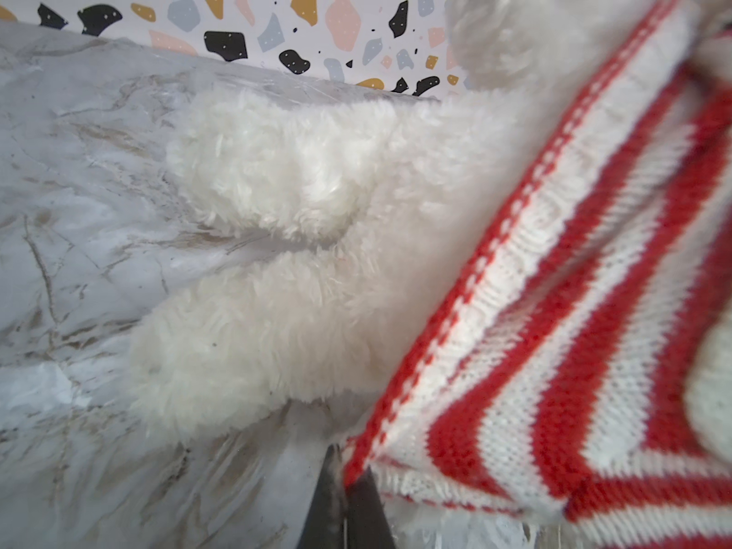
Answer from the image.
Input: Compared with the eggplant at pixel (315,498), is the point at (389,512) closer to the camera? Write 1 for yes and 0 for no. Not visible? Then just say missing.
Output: missing
Input: Need depth of the hem at pixel (471,294) from the camera. Not visible? Then just say missing.
Output: 73 millimetres
Input: camera to the point at (363,51) distance pls
Output: 519 millimetres
